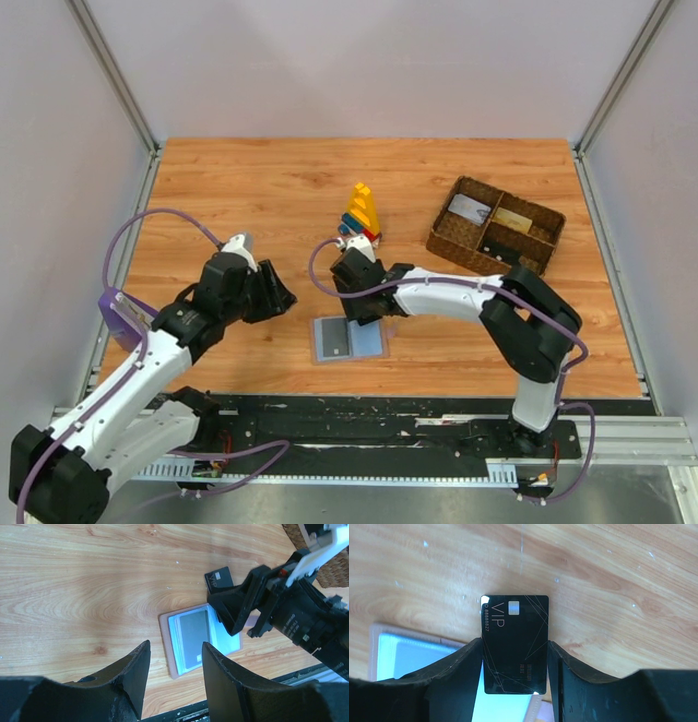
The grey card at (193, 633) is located 13 centimeters from the end effector's fingertips.
